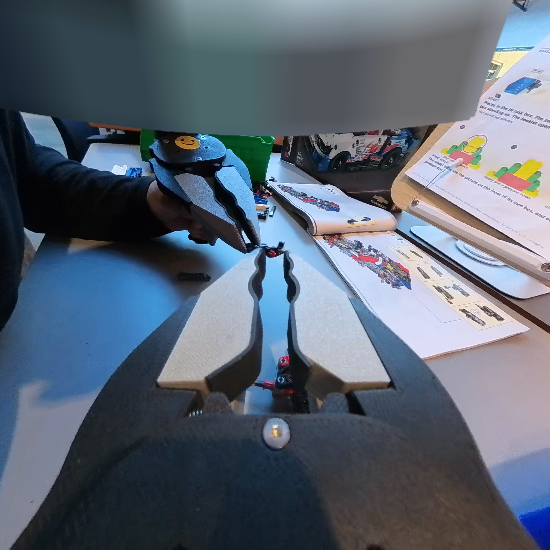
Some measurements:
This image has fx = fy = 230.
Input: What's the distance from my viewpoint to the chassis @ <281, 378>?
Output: 0.175 m
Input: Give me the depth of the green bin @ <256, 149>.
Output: 0.541 m
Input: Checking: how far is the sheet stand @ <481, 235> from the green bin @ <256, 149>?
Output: 0.466 m
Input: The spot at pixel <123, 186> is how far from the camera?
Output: 0.301 m
